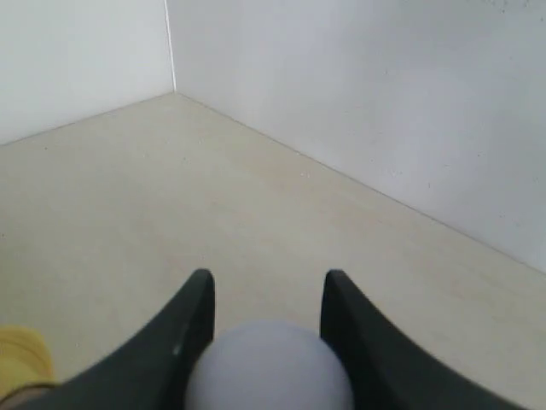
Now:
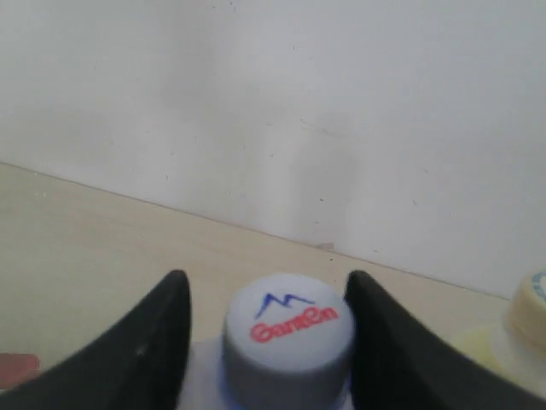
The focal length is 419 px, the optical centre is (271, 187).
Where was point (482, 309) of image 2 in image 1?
out of view
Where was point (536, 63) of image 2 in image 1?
out of view
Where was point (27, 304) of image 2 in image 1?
[316, 285]
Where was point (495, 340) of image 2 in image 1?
out of view
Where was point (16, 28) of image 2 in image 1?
[316, 31]
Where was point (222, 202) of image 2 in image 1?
[483, 223]
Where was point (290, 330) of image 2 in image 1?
out of view
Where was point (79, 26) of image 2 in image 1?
[381, 36]
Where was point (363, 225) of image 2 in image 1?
out of view
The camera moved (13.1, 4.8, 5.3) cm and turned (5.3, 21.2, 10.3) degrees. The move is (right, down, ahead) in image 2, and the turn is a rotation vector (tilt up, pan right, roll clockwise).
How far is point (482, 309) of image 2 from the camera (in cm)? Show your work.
Match in image 1: out of view, so can't triangulate
Depth ≈ 43.4 cm
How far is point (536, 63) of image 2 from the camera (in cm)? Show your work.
Match in image 1: out of view, so can't triangulate
Depth ≈ 34.9 cm
